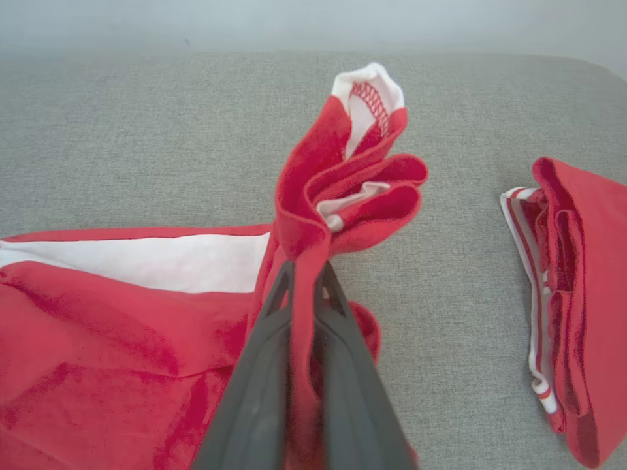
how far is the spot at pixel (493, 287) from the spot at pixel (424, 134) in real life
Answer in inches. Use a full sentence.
The segment joining the spot at pixel (424, 134) and the spot at pixel (493, 287) has a length of 5.3 inches.
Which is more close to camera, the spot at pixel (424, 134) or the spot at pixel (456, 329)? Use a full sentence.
Between the spot at pixel (424, 134) and the spot at pixel (456, 329), the lens is nearest to the spot at pixel (456, 329).
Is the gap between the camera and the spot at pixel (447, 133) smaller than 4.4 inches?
No.
